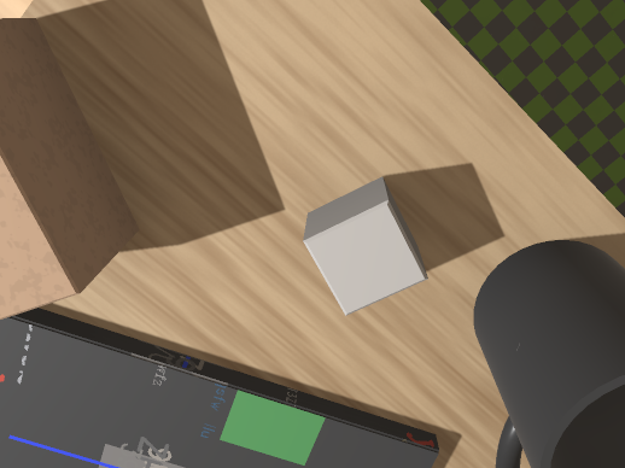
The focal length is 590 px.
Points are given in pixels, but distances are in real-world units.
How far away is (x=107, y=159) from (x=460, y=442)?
0.21 meters

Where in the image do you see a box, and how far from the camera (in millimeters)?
(17, 176), 183 millimeters

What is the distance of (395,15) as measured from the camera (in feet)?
0.72

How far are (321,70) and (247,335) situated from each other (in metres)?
0.12

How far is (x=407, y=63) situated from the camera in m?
0.23

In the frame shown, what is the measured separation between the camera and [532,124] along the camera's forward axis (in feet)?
0.76

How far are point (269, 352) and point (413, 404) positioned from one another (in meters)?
0.07

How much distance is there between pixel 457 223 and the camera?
24.6cm

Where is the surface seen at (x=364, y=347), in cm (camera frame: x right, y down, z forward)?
(2.4, 5.2, 26.9)

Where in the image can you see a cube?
[363, 246]

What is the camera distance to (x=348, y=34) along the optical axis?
8.75 inches

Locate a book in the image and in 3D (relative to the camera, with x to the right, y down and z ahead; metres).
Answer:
(151, 436), at (-0.074, 0.093, 0.277)

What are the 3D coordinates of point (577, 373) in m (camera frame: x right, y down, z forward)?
(0.078, 0.041, 0.172)

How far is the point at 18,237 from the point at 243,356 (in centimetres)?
11.8

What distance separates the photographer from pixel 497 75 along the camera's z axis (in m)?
1.13

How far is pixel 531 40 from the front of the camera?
110.8 centimetres

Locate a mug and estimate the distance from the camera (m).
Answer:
(580, 350), 0.178 m

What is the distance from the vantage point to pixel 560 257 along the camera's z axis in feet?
0.76
